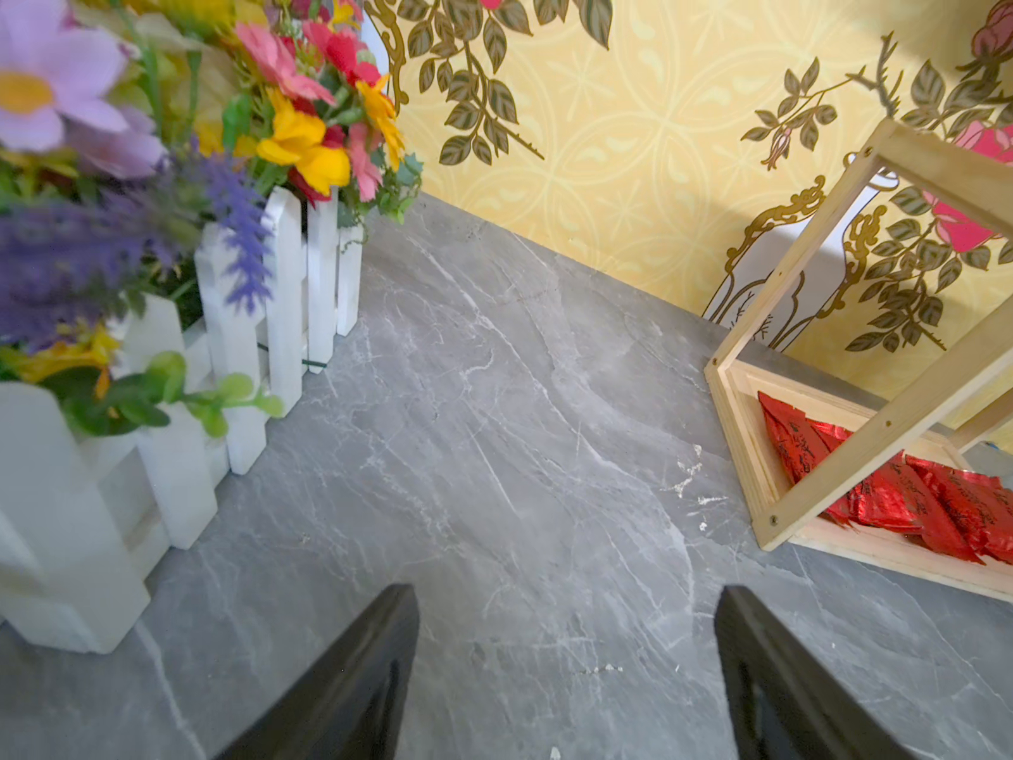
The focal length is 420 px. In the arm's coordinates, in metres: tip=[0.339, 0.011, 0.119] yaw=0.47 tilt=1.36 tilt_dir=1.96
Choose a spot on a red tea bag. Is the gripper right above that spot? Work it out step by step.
Red tea bag: pixel (803, 449)
Spot straight below the gripper: (453, 740)
Offset right in the image ≈ 0.217 m
Offset up in the image ≈ 0.161 m
Image right, in the arm's axes = (cos(yaw), sin(yaw)) = (cos(0.47), sin(0.47)) = (0.892, 0.453)
Image up, in the arm's axes = (-sin(yaw), cos(yaw)) = (-0.453, 0.892)
Move = offset right × image right + offset up × image up = 0.217 × (0.892, 0.453) + 0.161 × (-0.453, 0.892) = (0.121, 0.242) m
New position = tip + move = (0.339, 0.011) + (0.121, 0.242) = (0.460, 0.253) m
Distance to move = √(0.121² + 0.242²) = 0.271 m
Lined up (within 0.02 m)? 0.271 ≥ 0.02, so no
